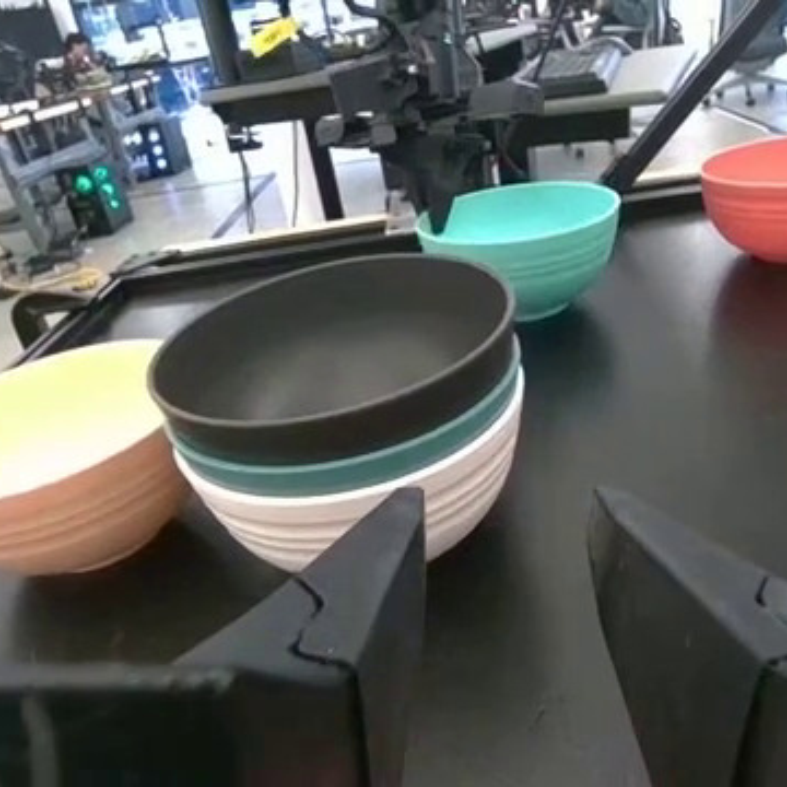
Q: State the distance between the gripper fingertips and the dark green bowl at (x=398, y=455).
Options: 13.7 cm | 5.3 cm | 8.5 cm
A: 13.7 cm
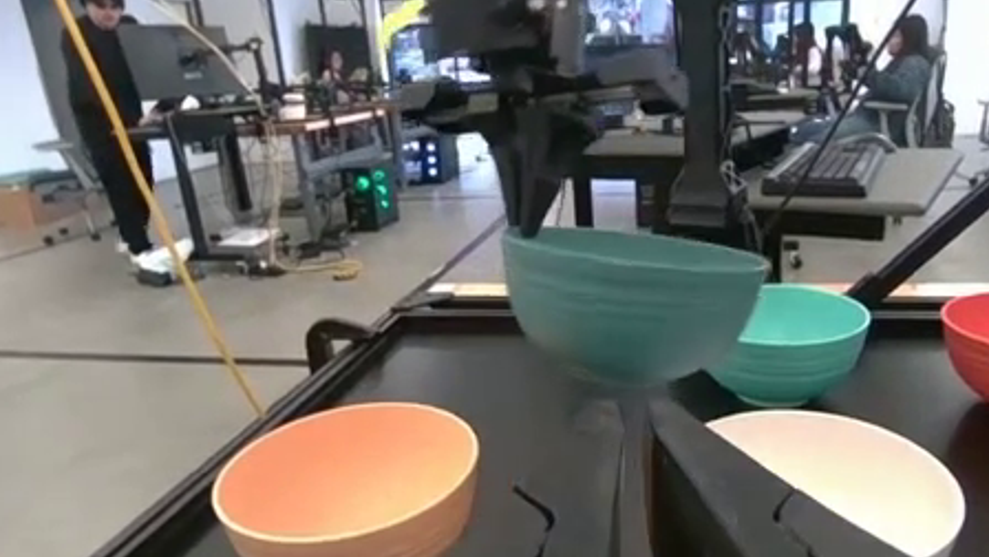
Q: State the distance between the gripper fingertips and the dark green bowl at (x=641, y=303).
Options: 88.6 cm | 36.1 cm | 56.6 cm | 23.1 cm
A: 23.1 cm
